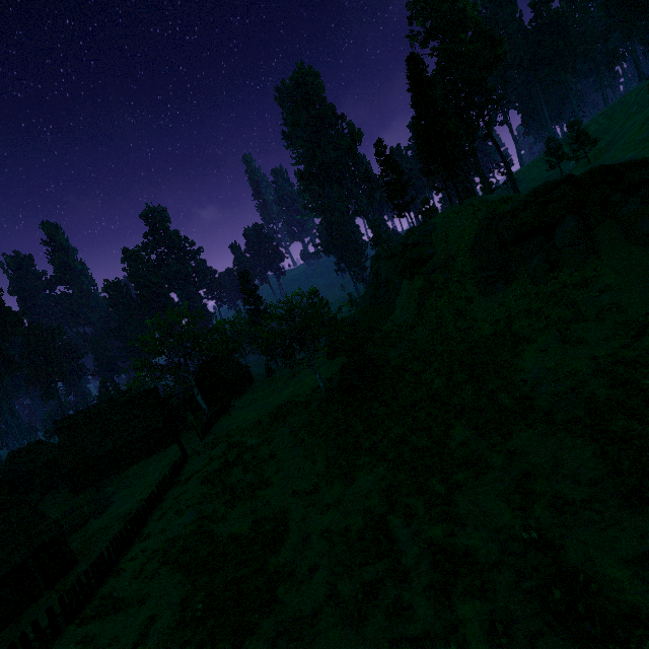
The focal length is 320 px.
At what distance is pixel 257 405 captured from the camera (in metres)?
44.4

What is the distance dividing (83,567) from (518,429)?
32016 millimetres

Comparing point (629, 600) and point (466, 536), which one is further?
point (466, 536)

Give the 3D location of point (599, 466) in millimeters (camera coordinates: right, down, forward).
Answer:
(9764, 5053, 11508)

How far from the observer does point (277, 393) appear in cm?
4897

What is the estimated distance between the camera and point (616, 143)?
5547cm

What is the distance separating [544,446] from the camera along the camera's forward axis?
44.1ft

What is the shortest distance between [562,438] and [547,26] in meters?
102

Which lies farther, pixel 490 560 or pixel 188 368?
pixel 188 368

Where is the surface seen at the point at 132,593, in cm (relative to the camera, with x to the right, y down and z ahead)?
(-955, 1338, 1612)

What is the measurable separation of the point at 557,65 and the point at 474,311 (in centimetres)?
8617

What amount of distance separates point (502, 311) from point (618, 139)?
193ft

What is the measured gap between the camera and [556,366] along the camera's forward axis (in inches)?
645

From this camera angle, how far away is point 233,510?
2056 cm

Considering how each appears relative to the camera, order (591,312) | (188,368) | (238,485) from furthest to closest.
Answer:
(188,368)
(238,485)
(591,312)

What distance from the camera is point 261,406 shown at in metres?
41.9

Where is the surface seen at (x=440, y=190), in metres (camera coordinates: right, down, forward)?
(16.86, -19.51, 47.12)

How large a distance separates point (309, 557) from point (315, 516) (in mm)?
2395

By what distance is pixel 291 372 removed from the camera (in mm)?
59656

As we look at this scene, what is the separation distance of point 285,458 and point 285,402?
47.8 ft

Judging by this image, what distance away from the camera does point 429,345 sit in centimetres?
2734

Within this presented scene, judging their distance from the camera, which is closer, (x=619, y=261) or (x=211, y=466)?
(x=619, y=261)

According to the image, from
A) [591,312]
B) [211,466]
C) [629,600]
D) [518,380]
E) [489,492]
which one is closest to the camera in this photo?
[629,600]
